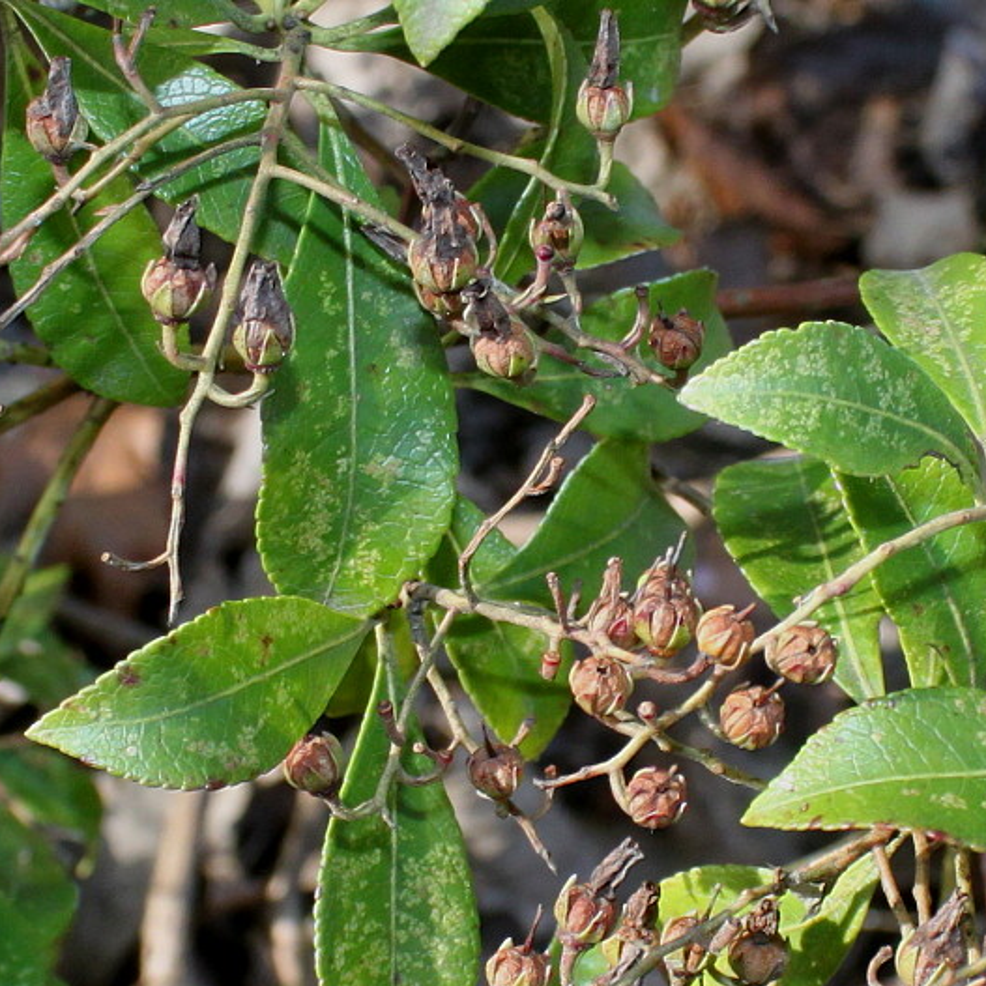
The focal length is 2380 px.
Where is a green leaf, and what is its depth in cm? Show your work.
Pixel: (352, 418)
Endpoints: (337, 130), (356, 612)
Size in pixels = sqrt((356 - 337)^2 + (612 - 130)^2) = 482 px
True size: about 5.0 cm
Depth = focal length * true size / size in pixels = 2380 * 5.0 / 482 = 24.7 cm
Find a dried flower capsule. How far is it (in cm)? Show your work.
Pixel: (262, 319)
Endpoints: (262, 371), (264, 261)
Size in pixels = sqrt((264 - 262)^2 + (371 - 261)^2) = 110 px
True size: about 1.1 cm
Depth = focal length * true size / size in pixels = 2380 * 1.1 / 110 = 23.8 cm
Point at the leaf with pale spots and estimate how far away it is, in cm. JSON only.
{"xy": [975, 775], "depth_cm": 22.2}
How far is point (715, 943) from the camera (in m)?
0.23
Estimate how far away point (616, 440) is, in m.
0.26
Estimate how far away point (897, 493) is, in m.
0.25
